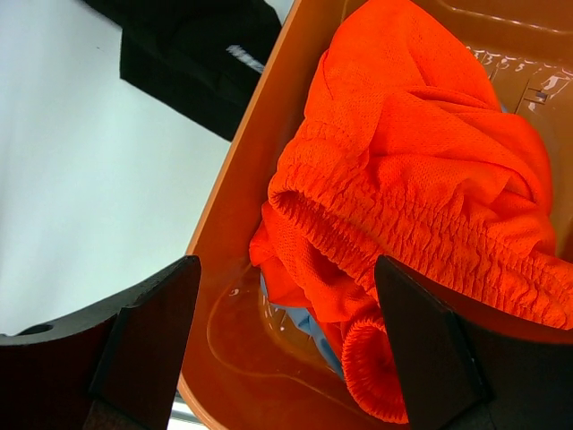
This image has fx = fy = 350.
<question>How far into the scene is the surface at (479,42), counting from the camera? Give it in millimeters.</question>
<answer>I'd estimate 329 mm.</answer>
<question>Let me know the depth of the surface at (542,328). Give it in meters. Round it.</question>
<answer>0.07 m, roughly.</answer>
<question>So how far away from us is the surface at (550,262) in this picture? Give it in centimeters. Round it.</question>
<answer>Around 17 cm.</answer>
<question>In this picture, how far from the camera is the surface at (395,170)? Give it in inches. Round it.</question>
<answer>Roughly 8 in from the viewpoint.</answer>
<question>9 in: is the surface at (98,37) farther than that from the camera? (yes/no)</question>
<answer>Yes.</answer>
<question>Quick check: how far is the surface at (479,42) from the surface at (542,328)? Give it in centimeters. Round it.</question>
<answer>Roughly 34 cm in a straight line.</answer>
